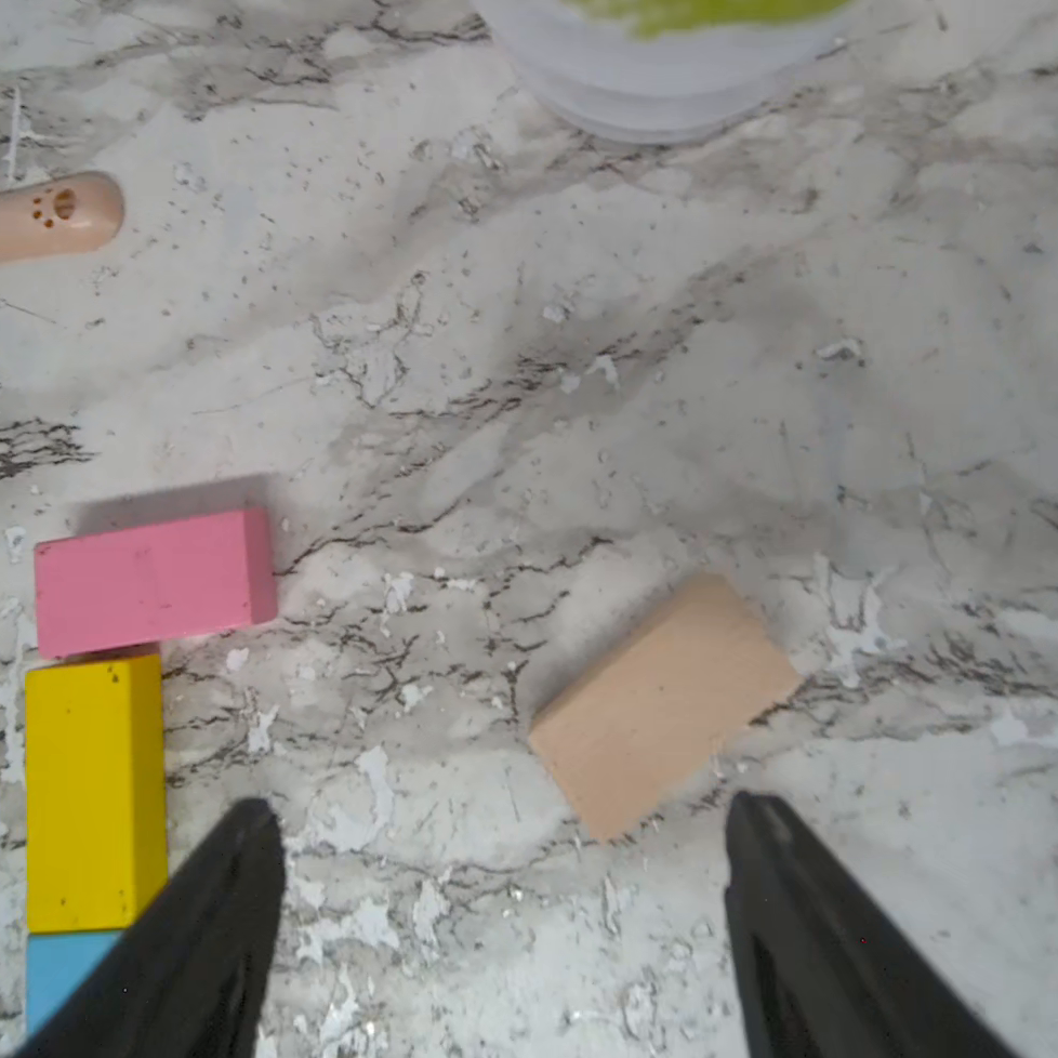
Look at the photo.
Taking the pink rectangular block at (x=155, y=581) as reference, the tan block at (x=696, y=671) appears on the right side in the photo.
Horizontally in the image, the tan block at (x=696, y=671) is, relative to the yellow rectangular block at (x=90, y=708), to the right.
